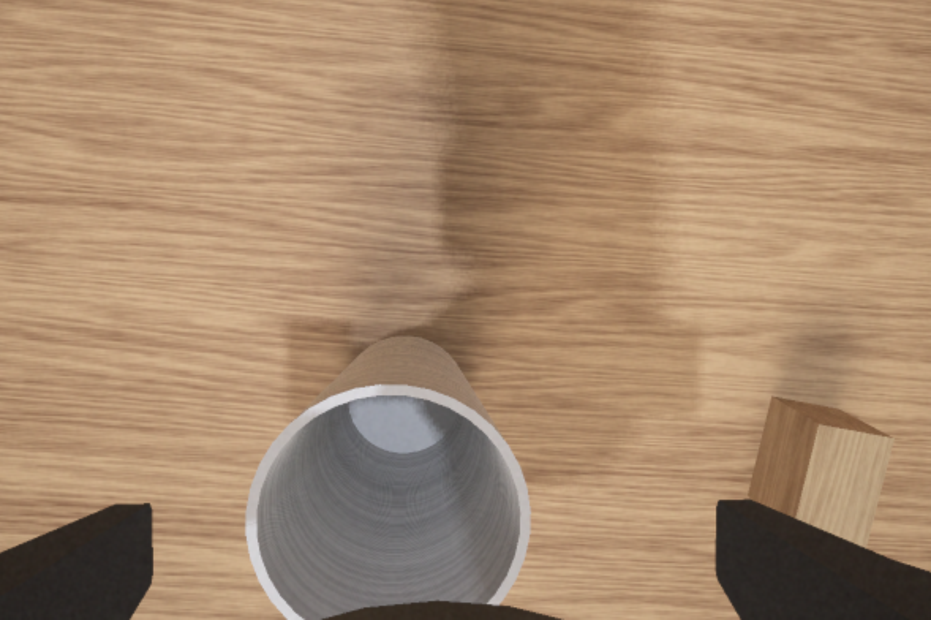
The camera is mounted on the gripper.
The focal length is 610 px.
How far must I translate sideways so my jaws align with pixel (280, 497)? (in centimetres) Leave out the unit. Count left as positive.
5.0

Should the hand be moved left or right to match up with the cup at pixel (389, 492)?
left

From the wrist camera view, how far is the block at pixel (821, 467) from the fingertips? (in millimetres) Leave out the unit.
218

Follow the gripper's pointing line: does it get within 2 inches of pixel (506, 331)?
yes

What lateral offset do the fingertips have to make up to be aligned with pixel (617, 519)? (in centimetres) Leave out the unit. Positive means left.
-8.6

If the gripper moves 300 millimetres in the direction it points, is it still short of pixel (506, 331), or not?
no

